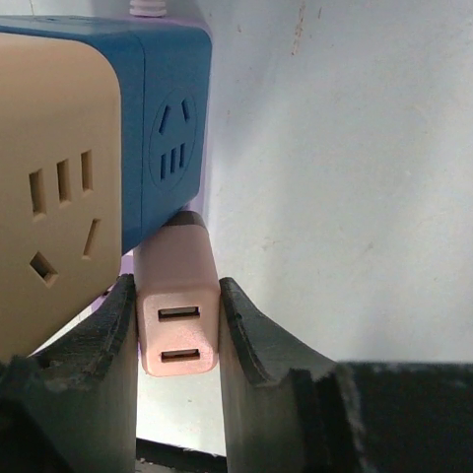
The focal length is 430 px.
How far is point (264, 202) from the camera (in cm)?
19.9
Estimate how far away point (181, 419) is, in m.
0.282
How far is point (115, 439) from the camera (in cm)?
7.9
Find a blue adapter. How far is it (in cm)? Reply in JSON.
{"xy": [166, 89], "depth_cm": 13.6}
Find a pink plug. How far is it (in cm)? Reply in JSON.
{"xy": [178, 296], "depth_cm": 12.1}
